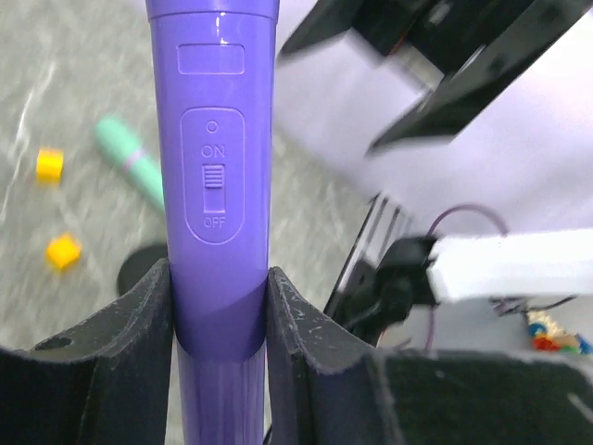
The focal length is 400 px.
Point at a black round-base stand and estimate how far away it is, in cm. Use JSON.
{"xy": [137, 259], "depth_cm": 44.7}
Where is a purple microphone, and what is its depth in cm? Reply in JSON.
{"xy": [214, 34], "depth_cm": 10.1}
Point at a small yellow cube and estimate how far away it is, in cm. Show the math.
Position in the image: (64, 250)
Opposite edges: (51, 263), (75, 240)
Size in the image = √((75 − 51)² + (263 − 240)²) = 33 px
Real size ≈ 3.2 cm
Depth = focal length × real size ÷ size in the image = 400 × 3.2 ÷ 33 = 38.8 cm
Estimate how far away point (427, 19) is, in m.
0.278
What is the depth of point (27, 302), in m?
0.378
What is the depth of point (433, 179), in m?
0.694
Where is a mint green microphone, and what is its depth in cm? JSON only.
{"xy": [120, 148], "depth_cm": 48.7}
